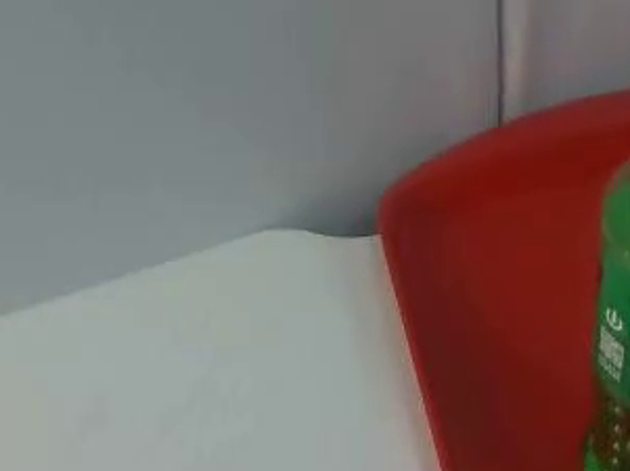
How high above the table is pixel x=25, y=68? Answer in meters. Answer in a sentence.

Its height is 0.15 metres.

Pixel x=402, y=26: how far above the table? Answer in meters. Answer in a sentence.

Its height is 0.11 metres.

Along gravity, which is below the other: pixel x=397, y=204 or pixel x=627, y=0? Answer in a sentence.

Pixel x=397, y=204 is lower.

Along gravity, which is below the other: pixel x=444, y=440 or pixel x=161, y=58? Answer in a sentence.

It's pixel x=444, y=440.

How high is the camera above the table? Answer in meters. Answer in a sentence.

The camera is at 0.48 metres.

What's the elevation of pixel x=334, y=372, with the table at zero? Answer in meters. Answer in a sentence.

It's 0.00 metres up.

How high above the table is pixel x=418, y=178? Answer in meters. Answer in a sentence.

It's 0.02 metres up.

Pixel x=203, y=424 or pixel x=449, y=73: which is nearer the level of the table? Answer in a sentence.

It's pixel x=203, y=424.

